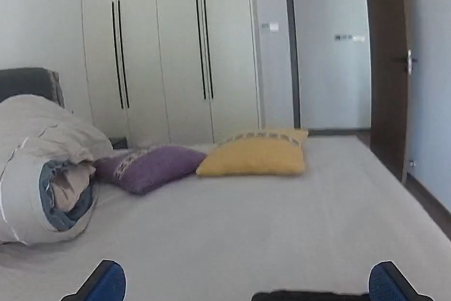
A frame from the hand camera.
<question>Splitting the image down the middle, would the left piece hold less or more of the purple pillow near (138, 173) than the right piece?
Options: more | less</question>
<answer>more</answer>
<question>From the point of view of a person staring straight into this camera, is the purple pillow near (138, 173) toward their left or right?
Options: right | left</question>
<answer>right</answer>
